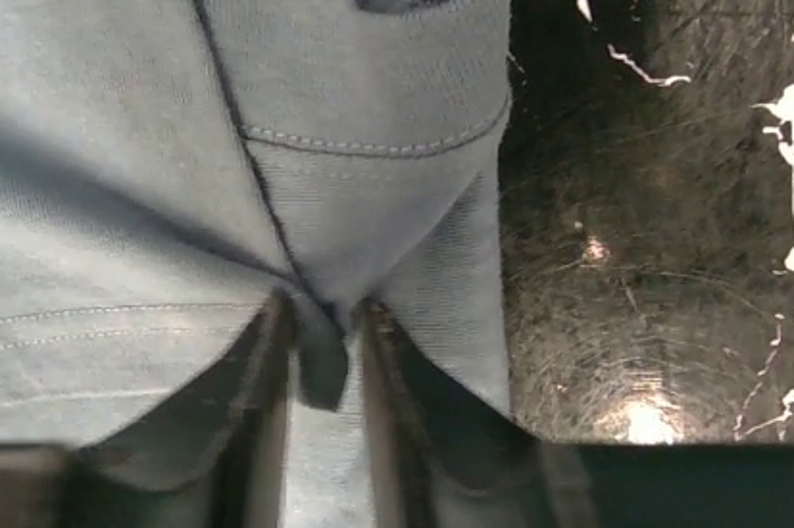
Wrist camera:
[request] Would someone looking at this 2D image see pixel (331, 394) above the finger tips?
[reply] No.
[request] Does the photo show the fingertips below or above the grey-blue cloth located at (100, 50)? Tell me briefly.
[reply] The fingertips appear below the grey-blue cloth located at (100, 50) in the photo.
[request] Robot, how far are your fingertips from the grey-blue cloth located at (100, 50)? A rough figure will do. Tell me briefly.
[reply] The distance separating the grey-blue cloth located at (100, 50) from the fingertips is 7 centimetres.
